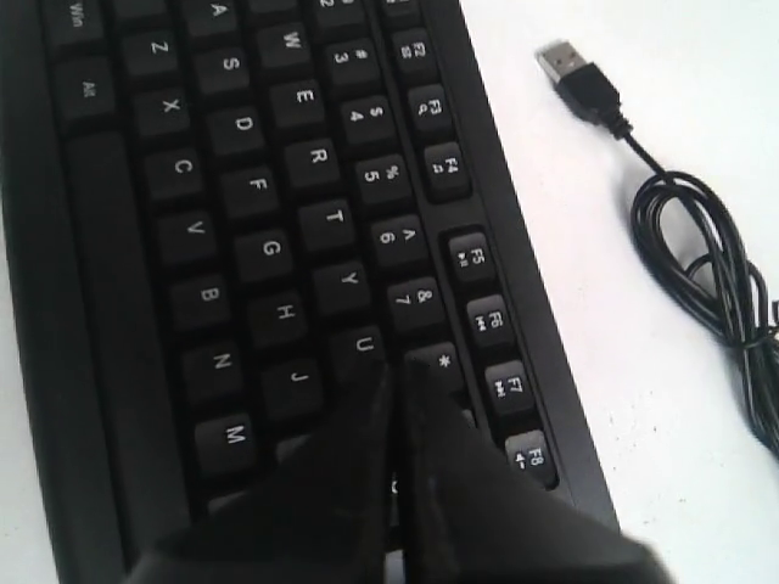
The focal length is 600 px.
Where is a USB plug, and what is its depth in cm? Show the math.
Position in the image: (582, 85)
Endpoints: (550, 45), (623, 136)
Apparent size = √((623 - 550)² + (136 - 45)²) = 117 px
Physical size ≈ 4.2 cm
Distance = focal length × physical size / apparent size = 600 × 4.2 / 117 = 21.5 cm
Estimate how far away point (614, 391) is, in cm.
19.2
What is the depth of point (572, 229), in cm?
20.2
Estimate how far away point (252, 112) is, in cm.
17.5
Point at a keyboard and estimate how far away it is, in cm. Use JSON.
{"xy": [261, 197], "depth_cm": 17.0}
